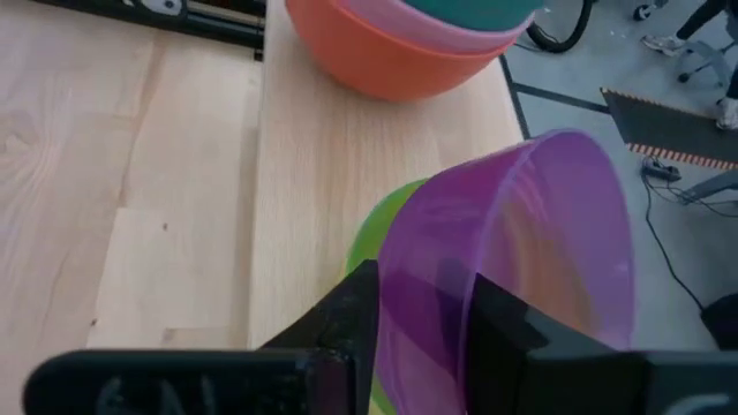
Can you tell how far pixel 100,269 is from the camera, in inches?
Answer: 10.6
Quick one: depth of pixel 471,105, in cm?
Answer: 26.7
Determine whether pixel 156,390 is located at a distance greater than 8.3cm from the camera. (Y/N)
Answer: N
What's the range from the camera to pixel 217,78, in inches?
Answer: 14.7
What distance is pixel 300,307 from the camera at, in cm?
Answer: 16.7
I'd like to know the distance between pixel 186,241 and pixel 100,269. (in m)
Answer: 0.059
